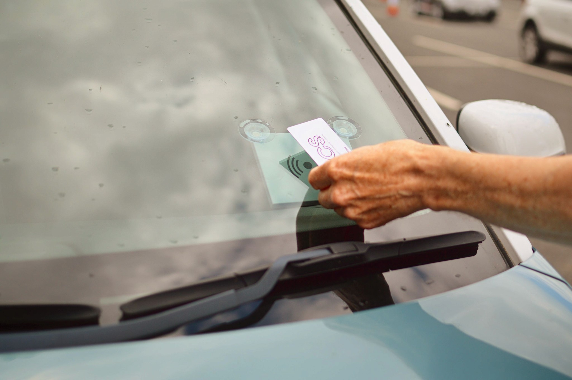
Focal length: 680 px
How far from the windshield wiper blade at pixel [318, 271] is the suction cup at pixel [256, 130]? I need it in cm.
I get 23.5 cm.
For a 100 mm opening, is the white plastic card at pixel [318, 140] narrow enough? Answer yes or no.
Yes
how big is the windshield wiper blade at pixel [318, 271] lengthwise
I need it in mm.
close to 437 mm
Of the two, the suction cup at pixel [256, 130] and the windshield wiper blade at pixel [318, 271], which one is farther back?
Probably the suction cup.
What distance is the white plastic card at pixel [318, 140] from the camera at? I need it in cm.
Somewhere near 93.6 cm.
